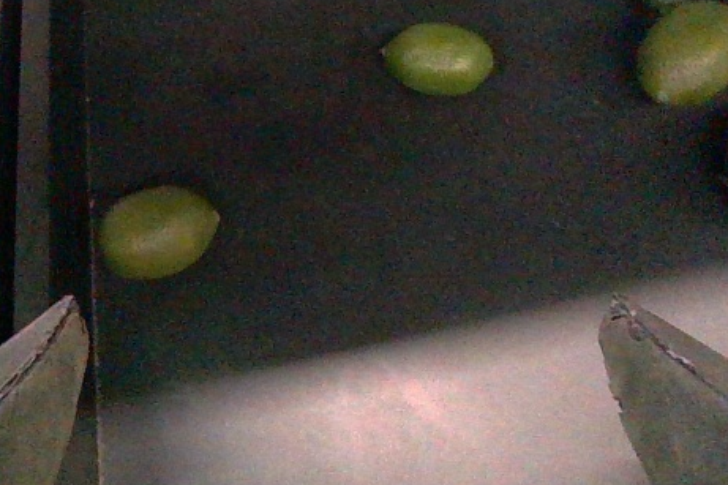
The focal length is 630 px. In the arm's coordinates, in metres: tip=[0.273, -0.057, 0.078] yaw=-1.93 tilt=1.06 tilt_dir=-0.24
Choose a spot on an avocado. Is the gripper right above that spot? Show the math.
Avocado: pixel (158, 233)
Spot straight below the gripper: (395, 477)
Error right in the picture: about -0.144 m
Error up in the picture: about 0.146 m
Picture right, in the arm's axes = (cos(yaw), sin(yaw)) = (cos(-1.93), sin(-1.93)) = (-0.352, -0.936)
Picture up, in the arm's axes = (-sin(yaw), cos(yaw)) = (0.936, -0.352)
Move = error right * picture right + error up * picture up = -0.144 * (-0.352, -0.936) + 0.146 * (0.936, -0.352) = (0.187, 0.083) m
New position = tip + move = (0.273, -0.057) + (0.187, 0.083) = (0.460, 0.026) m
Length of the move = sqrt(0.187^2 + 0.083^2) = 0.205 m
Lined up (within 0.02 m)? 0.205 >= 0.02, so no
